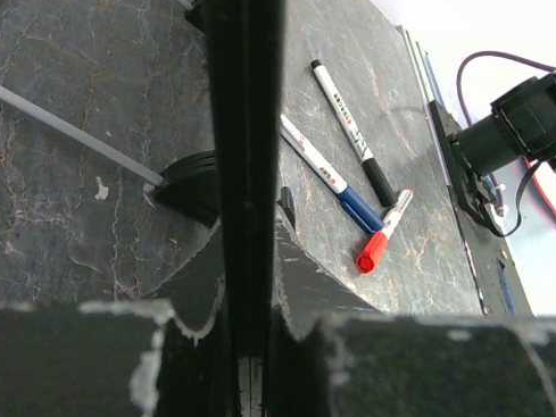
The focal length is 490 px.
The arm's lateral step to align the jaws with the marker at (373, 172) is 9 cm right.
The camera is separated from the marker at (373, 172) by 40 cm.
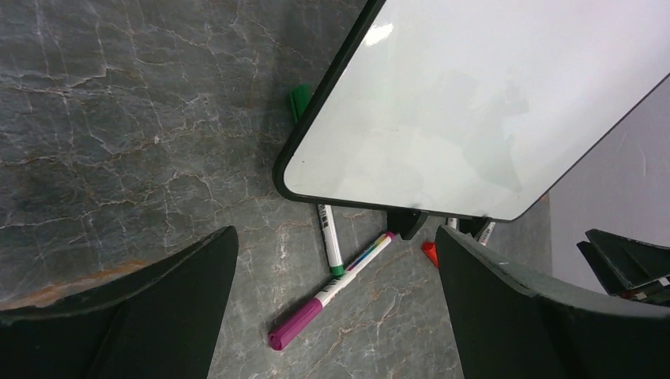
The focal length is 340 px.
The arm's lateral step to align the jaws with the marker at (284, 333) is 3 cm left.
The camera is separated from the whiteboard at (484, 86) by 23 cm.
